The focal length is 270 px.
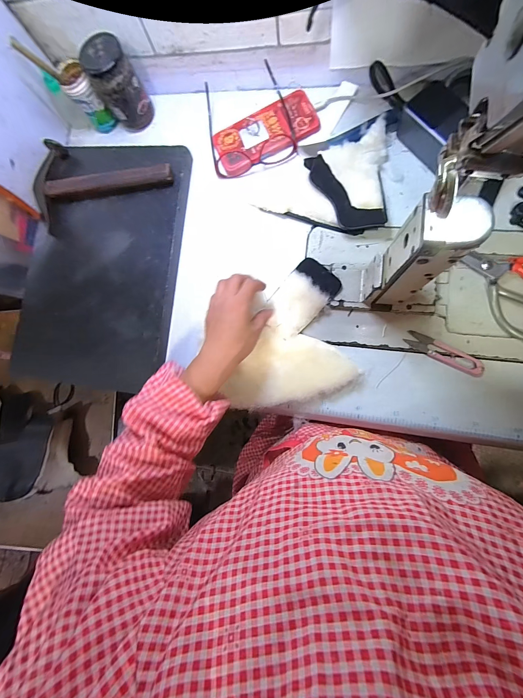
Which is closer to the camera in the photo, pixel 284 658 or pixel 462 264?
pixel 284 658

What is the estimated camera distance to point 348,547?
15.8 cm

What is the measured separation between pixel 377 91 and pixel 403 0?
88 millimetres

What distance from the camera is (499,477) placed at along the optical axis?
39.39 inches

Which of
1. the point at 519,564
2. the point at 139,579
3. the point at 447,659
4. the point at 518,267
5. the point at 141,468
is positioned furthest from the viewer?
the point at 518,267

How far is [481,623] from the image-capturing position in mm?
122

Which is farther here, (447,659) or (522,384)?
(522,384)

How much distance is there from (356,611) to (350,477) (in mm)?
83

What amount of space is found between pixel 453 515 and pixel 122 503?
27.6cm

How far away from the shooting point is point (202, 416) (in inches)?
11.54

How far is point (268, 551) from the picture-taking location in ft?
0.552

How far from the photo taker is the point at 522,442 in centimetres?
34.4

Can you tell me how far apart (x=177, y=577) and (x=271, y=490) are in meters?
0.081

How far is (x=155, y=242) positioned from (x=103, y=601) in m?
0.418

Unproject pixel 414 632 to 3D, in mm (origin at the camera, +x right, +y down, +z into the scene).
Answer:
(73, 136, 131)

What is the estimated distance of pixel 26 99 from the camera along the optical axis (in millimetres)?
419

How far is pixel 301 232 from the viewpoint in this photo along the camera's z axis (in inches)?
16.45

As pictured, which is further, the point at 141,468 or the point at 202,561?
the point at 141,468

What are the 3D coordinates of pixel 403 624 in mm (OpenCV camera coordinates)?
(69, 133, 131)

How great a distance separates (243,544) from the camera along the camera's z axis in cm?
17.7

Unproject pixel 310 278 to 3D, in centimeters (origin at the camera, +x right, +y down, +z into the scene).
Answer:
(7.0, -10.0, 38.8)

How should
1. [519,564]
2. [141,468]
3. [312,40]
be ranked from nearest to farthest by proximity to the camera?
[519,564] → [141,468] → [312,40]

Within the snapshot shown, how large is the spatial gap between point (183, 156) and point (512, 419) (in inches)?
23.83
